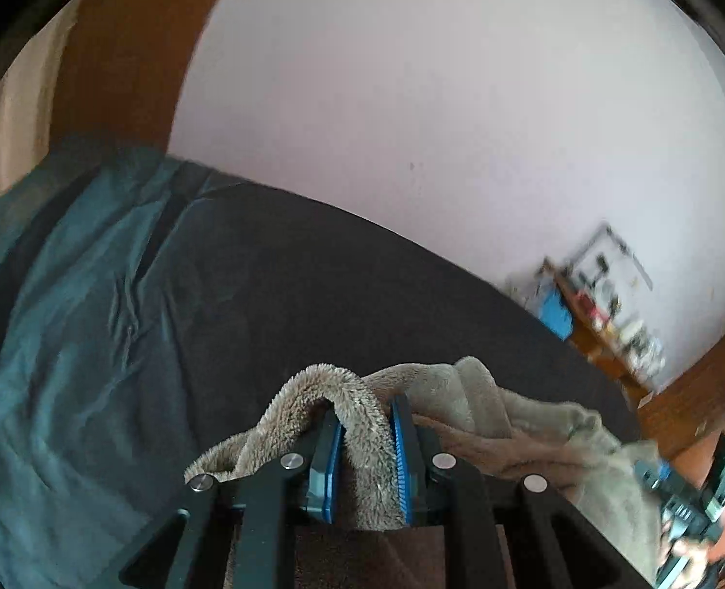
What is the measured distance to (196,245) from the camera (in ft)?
0.621

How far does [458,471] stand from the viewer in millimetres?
66

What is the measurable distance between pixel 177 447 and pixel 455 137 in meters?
1.533

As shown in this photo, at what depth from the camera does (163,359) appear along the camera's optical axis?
0.128 meters

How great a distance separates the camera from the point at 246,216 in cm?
23.7

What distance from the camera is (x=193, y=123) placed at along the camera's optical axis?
127.5cm

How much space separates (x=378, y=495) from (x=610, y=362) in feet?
7.040

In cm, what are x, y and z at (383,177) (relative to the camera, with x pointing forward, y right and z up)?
(144.7, 10.4, 59.7)

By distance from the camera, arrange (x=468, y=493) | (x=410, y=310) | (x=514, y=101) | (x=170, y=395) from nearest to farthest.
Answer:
(x=468, y=493) < (x=170, y=395) < (x=410, y=310) < (x=514, y=101)

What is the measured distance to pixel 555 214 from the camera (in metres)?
1.401

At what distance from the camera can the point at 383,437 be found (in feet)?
0.281

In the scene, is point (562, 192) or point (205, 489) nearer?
point (205, 489)

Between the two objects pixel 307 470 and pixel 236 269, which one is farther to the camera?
pixel 236 269

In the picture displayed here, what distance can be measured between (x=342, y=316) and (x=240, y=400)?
0.323 feet

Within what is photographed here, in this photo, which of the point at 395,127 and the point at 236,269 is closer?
the point at 236,269

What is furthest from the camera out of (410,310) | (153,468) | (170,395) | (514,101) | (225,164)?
(225,164)

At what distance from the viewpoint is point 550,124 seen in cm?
111.2

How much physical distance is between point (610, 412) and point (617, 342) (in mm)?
1852

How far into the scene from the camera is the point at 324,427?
0.294 ft

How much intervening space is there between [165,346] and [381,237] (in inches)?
9.45

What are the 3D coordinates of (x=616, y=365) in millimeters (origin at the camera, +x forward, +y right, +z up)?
(1448, 1717, -433)

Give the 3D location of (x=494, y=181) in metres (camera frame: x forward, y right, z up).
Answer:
(1.369, 0.671, 0.599)

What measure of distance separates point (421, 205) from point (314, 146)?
0.636 metres
